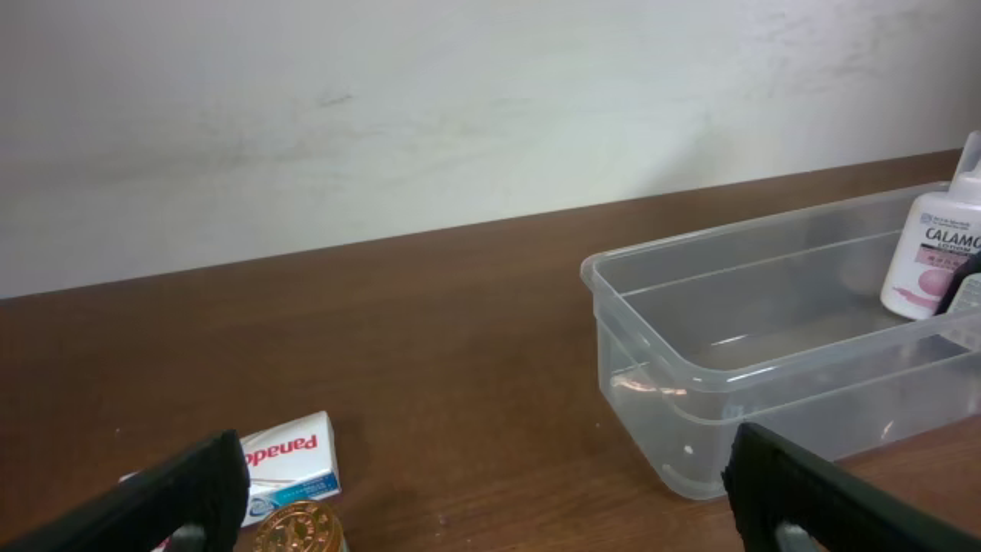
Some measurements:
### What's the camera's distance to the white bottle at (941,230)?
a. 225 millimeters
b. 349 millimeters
b.

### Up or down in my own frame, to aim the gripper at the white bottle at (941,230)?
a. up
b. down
b.

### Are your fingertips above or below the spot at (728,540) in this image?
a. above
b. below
a.

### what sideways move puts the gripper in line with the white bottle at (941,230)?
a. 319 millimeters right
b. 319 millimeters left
a.

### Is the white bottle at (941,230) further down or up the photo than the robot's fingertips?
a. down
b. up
b.

